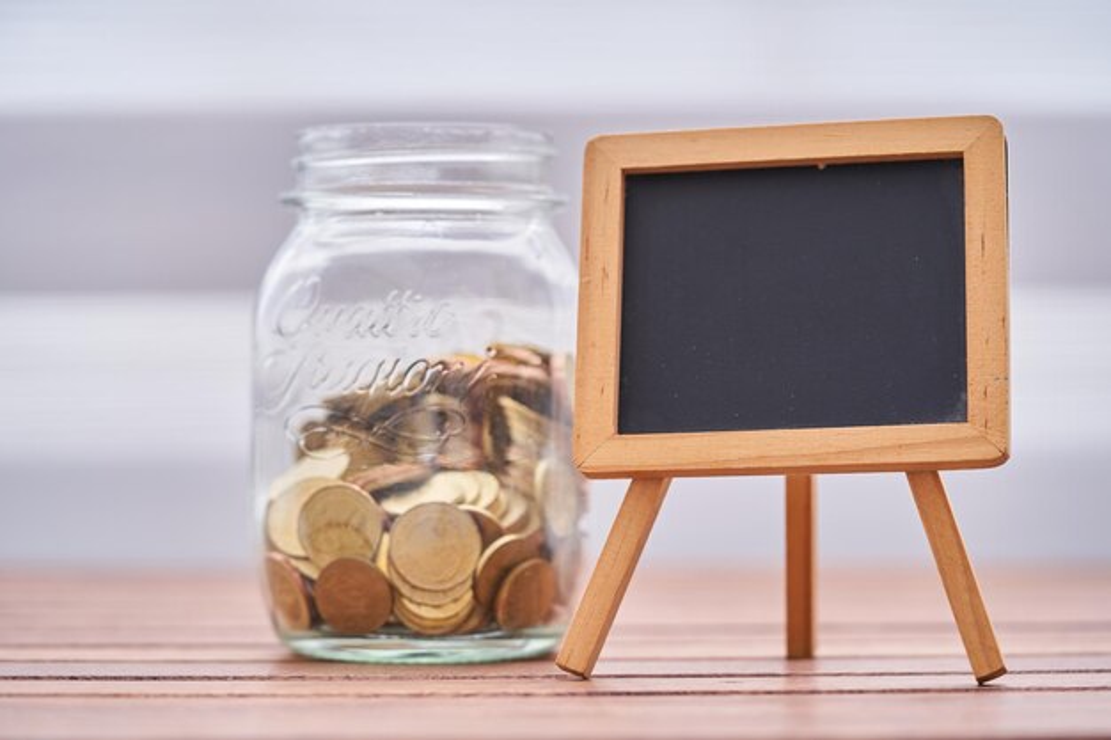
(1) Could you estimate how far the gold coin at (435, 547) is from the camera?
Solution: 70.7 cm
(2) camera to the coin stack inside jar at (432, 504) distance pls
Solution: 70.8 cm
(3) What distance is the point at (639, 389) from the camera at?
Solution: 69.0 cm
